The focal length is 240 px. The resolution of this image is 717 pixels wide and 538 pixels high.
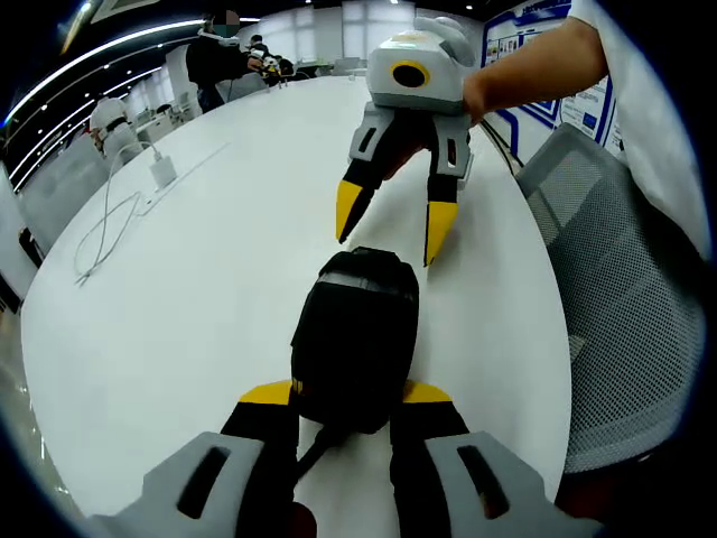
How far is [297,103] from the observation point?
626 mm

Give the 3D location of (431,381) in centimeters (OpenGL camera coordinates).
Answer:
(5.3, -7.1, -13.8)

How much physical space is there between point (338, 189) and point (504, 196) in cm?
24.8

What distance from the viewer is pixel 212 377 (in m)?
0.136

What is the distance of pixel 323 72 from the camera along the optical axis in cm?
319.5

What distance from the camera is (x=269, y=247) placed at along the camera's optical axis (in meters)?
0.212

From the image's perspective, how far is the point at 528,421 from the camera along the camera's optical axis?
11.0 centimetres

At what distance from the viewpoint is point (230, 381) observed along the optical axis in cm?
13.6

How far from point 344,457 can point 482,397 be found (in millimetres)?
98

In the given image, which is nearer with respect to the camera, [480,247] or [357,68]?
[480,247]

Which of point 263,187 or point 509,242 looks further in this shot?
point 263,187

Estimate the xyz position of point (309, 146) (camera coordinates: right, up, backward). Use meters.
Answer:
(-0.072, 0.216, -0.360)

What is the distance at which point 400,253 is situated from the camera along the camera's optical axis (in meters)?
0.206

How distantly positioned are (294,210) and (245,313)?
0.126 m

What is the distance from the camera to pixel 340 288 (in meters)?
0.080

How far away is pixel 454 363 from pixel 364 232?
0.460ft

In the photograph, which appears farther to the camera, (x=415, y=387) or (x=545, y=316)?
(x=545, y=316)

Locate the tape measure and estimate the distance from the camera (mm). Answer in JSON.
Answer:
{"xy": [356, 337], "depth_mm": 74}
